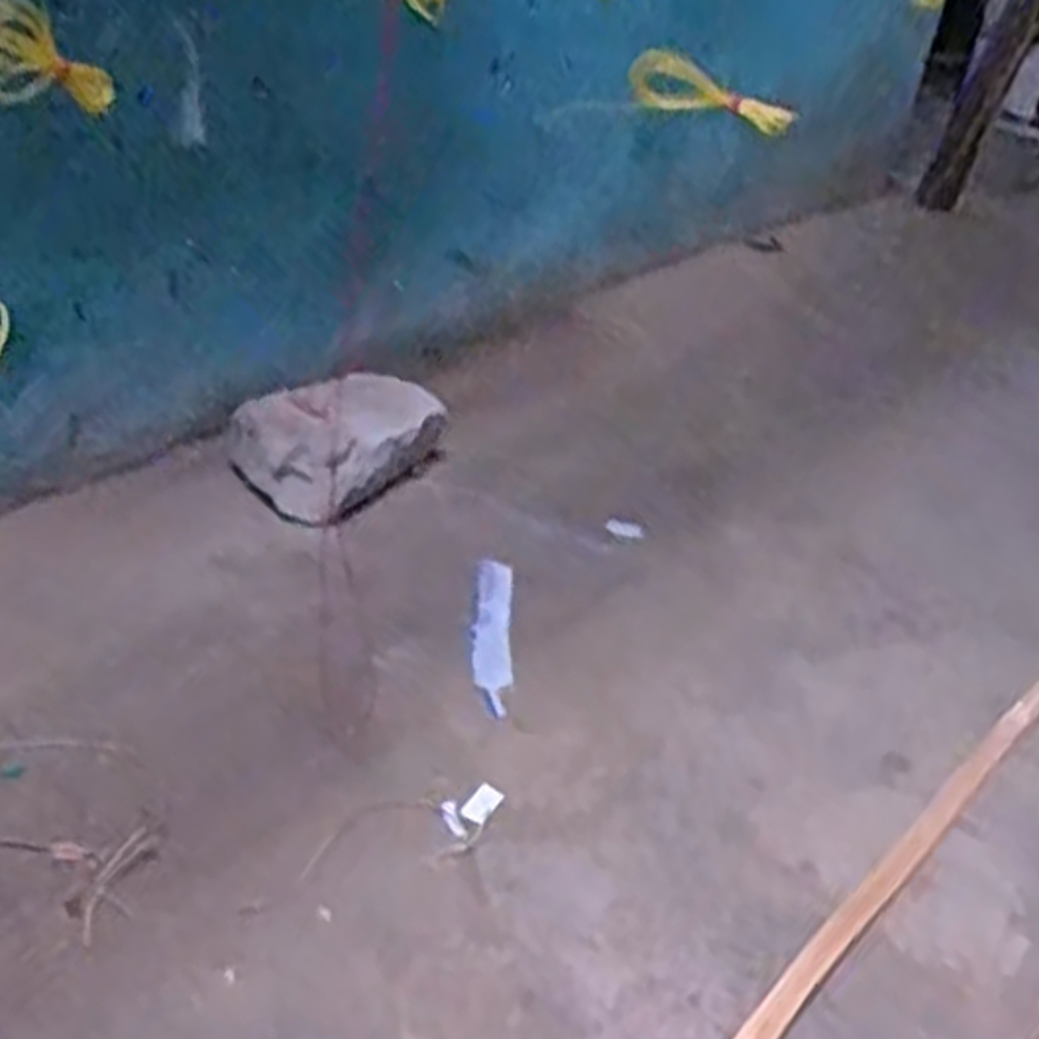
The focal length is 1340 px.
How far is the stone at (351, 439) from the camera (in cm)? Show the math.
Edge pixels: (227, 439), (441, 439)
Actual size ~ 20.5 cm
Size in the image = 441 - 227 = 214 px
Distance = focal length * actual size / size in the image = 1340 * 20.5 / 214 = 128.4 cm
